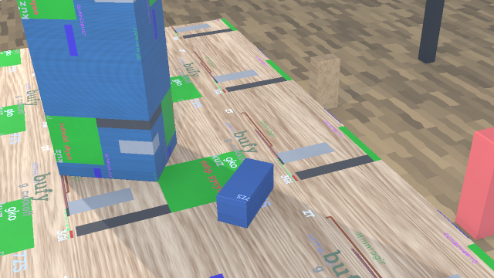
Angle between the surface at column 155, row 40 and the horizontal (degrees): 90 deg
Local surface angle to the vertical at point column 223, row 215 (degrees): 0 deg
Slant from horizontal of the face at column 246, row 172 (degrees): 0 deg
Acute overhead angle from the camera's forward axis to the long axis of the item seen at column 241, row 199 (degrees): 24 deg
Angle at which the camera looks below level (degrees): 31 deg
